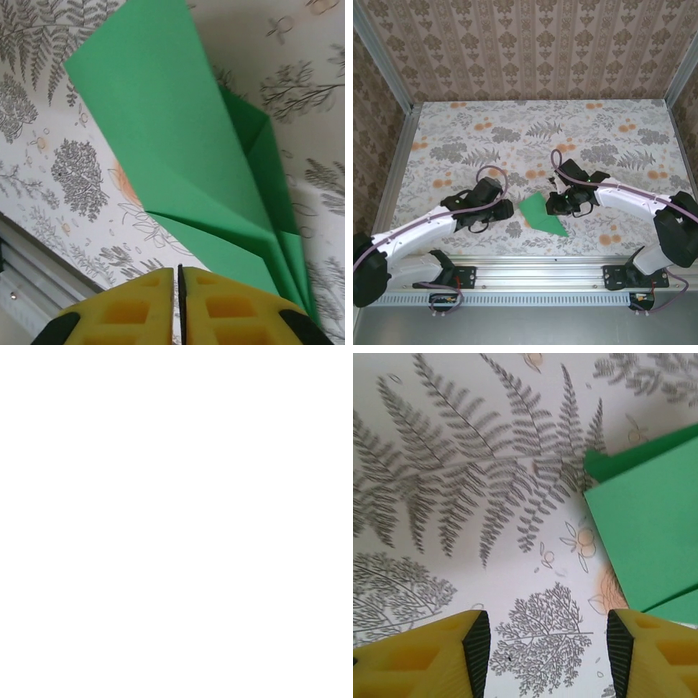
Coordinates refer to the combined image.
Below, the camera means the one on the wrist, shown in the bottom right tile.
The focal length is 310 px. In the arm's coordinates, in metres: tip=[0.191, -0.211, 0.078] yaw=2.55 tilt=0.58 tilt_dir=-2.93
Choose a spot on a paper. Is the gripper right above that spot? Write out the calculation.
Paper: pixel (681, 526)
Where the gripper would land: (493, 573)
Gap right in the image ≈ 0.099 m
Gap up in the image ≈ 0.021 m
Image right, in the arm's axes = (cos(yaw), sin(yaw)) = (cos(2.55), sin(2.55)) = (-0.830, 0.558)
Image up, in the arm's axes = (-sin(yaw), cos(yaw)) = (-0.558, -0.830)
Move = gap right × image right + gap up × image up = 0.099 × (-0.830, 0.558) + 0.021 × (-0.558, -0.830) = (-0.094, 0.038) m
New position = tip + move = (0.191, -0.211) + (-0.094, 0.038) = (0.097, -0.173) m
Distance to move = √((-0.094)² + 0.038²) = 0.101 m
Lined up (within 0.02 m)? 0.101 ≥ 0.02, so no
